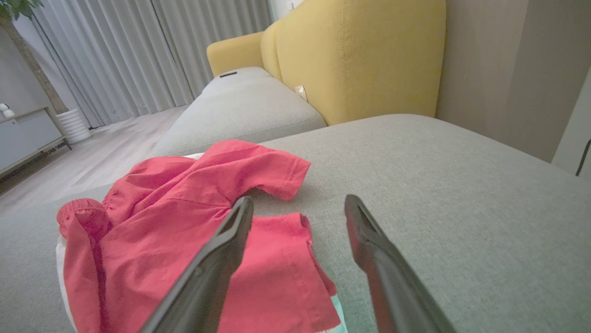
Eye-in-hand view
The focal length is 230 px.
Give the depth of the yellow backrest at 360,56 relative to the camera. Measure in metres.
~0.553m
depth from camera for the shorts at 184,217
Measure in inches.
~8.9in
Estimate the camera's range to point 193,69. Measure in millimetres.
~3294mm
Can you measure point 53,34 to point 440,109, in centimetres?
~443.5cm
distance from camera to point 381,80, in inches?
~23.2in
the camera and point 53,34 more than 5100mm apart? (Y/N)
N
